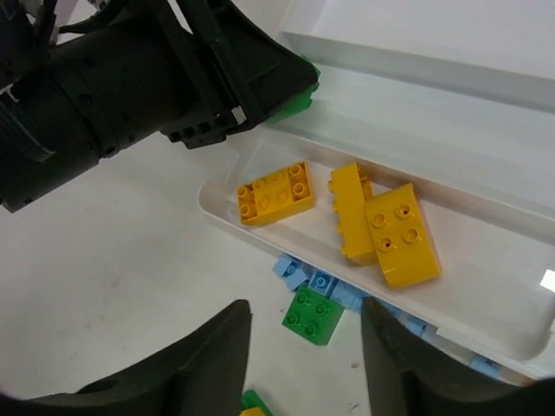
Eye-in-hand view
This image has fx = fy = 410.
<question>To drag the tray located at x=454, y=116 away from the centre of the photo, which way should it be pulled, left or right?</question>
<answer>Right</answer>
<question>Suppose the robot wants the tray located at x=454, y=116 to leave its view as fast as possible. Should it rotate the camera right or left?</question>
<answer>Left</answer>
